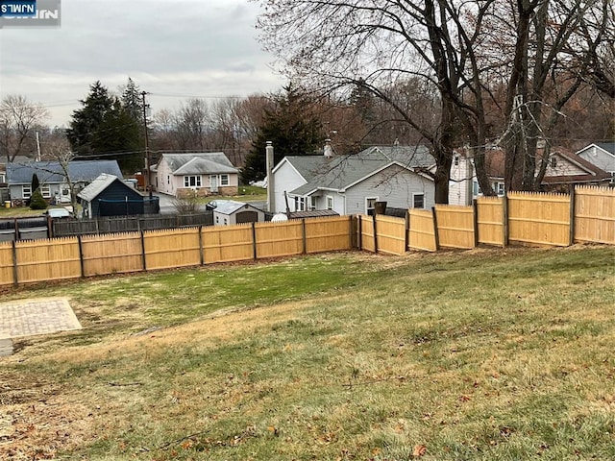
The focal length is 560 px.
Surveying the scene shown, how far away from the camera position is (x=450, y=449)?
4.14 meters

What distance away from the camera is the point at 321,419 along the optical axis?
5328 millimetres

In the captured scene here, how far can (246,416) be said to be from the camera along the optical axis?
5.91 metres

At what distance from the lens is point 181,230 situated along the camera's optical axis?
2273cm

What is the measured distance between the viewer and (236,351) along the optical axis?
29.1 feet

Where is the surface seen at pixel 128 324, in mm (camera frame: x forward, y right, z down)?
(13992, -4495, 2350)

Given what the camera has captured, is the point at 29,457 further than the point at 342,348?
No

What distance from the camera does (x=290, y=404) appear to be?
5988 mm

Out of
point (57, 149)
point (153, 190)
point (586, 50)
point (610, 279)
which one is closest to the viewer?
point (610, 279)

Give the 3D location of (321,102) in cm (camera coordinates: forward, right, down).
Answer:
(1925, 48, -443)

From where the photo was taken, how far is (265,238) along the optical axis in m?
24.0

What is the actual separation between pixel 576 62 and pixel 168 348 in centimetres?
1569

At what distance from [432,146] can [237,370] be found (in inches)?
587

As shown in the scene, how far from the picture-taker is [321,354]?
781cm

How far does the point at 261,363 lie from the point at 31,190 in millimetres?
51714

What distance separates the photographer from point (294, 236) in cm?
2447

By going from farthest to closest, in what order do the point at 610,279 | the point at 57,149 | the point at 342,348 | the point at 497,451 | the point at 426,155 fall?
the point at 57,149
the point at 426,155
the point at 610,279
the point at 342,348
the point at 497,451

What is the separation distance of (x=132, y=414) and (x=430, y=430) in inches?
151

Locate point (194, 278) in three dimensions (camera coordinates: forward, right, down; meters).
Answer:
(20.36, -4.12, 1.74)

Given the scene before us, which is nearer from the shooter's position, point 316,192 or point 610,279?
point 610,279

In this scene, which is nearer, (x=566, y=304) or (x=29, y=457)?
(x=29, y=457)

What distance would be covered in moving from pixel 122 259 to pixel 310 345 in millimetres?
15423

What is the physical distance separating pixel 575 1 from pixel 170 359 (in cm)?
1568
